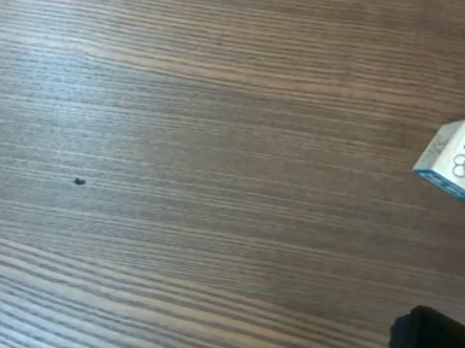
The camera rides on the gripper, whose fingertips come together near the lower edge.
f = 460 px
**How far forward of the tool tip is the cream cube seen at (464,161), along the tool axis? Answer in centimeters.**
Looking down the gripper's axis, the fingertips are behind the cream cube seen at (464,161) by 14 centimeters.

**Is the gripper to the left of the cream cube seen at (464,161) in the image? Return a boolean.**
True

